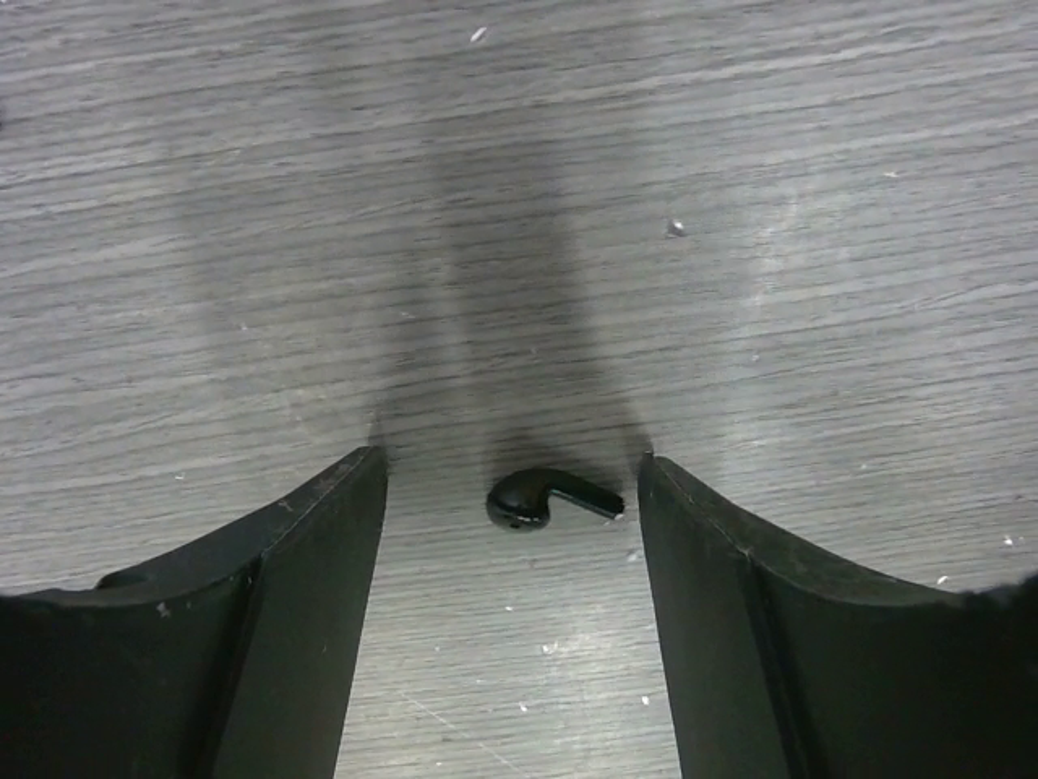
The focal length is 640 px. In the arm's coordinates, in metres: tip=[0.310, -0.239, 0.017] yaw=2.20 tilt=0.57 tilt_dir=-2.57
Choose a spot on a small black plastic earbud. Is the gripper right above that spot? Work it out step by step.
Small black plastic earbud: at (516, 502)
Where the gripper would land: (509, 461)
Gap right in the image ≈ 0.002 m
Gap up in the image ≈ -0.010 m
Image right, in the arm's axes = (cos(yaw), sin(yaw)) = (cos(2.20), sin(2.20)) = (-0.589, 0.808)
Image up, in the arm's axes = (-sin(yaw), cos(yaw)) = (-0.808, -0.589)
Move = gap right × image right + gap up × image up = 0.002 × (-0.589, 0.808) + (-0.010) × (-0.808, -0.589) = (0.007, 0.008) m
Target = tip + move = (0.310, -0.239) + (0.007, 0.008) = (0.317, -0.231) m
Distance to move = √(0.007² + 0.008²) = 0.011 m
Lined up (within 0.02 m)? 0.011 < 0.02, so yes
